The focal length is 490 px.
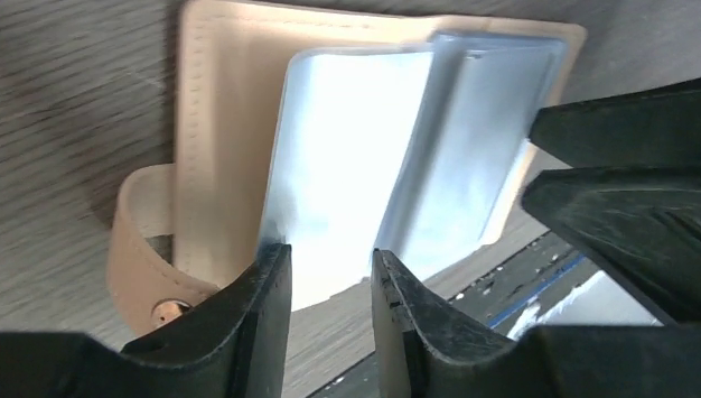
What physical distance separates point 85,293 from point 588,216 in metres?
0.145

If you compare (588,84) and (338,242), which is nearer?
(338,242)

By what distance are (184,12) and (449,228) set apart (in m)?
0.137

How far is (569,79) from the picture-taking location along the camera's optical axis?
21.1cm

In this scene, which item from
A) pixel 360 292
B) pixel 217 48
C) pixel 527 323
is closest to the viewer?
pixel 217 48

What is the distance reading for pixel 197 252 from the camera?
13.8cm

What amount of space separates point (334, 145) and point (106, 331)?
0.284ft

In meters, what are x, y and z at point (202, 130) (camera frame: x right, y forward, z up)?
(-0.037, 0.119, 0.017)

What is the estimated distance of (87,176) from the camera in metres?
0.111

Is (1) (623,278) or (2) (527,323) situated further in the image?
(2) (527,323)

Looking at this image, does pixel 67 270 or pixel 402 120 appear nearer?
pixel 67 270

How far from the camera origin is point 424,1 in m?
0.140

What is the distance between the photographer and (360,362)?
249mm

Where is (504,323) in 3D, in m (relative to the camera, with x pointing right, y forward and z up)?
(0.106, 0.338, -0.086)

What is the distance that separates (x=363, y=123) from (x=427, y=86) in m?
0.026

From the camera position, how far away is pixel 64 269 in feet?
0.396

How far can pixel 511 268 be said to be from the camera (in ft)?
0.972

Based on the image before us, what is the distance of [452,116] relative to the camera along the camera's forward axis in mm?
164

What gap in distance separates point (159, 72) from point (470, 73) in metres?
0.098

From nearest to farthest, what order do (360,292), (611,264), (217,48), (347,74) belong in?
(217,48) → (347,74) → (611,264) → (360,292)

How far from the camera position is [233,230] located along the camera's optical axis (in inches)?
5.56

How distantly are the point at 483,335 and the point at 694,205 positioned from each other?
0.307ft

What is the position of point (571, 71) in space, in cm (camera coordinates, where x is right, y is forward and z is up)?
(9.4, 20.7, 5.4)
